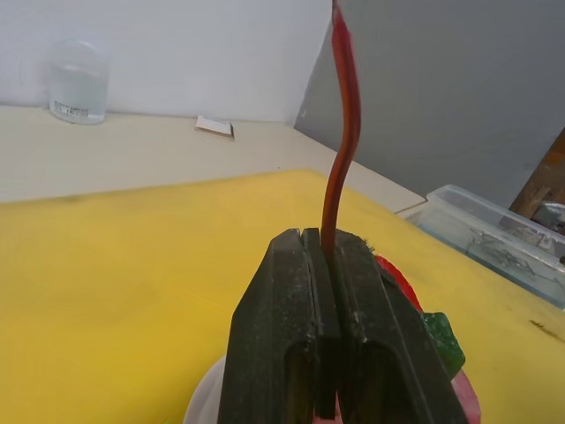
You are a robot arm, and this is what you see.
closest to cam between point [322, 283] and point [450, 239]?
Point [322, 283].
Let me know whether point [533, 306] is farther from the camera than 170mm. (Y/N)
Y.
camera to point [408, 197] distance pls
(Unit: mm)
644mm.
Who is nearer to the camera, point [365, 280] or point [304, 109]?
Point [365, 280].
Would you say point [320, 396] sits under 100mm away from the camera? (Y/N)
Y.
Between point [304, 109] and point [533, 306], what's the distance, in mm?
665mm.
